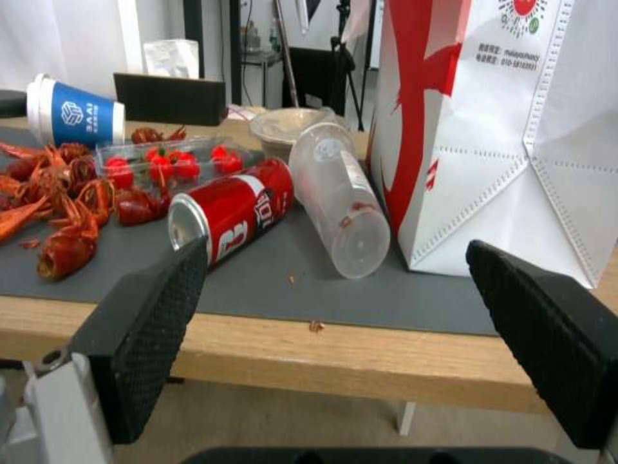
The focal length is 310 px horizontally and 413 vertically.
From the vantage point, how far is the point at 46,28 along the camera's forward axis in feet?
2.481

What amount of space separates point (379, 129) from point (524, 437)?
1.257 meters

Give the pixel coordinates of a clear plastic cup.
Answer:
[339, 196]

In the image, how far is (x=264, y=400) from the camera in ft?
3.759

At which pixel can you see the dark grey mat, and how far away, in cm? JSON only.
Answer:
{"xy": [270, 284], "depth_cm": 28.6}

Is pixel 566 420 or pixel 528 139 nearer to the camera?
pixel 566 420

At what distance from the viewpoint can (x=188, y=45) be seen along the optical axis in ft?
2.382

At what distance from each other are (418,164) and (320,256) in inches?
4.70

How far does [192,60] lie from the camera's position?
0.737 metres

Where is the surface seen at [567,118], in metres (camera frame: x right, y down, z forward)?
(0.225, -0.079, 0.267)

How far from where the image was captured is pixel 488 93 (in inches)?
10.20

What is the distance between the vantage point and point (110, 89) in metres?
0.783

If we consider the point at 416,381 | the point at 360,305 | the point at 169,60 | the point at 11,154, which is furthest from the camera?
the point at 169,60

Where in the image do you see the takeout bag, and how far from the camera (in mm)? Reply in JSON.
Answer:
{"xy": [490, 129], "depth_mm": 269}

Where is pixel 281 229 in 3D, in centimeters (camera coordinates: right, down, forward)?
(-3.3, -0.8, 36.7)

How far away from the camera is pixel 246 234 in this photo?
31.6cm

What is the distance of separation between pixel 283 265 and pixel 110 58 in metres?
0.730

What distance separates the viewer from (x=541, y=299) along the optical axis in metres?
0.084

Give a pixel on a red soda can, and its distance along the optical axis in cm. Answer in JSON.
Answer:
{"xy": [235, 209], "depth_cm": 29.7}

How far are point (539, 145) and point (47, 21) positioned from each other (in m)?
1.027

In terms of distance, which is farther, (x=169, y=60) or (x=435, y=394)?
(x=169, y=60)
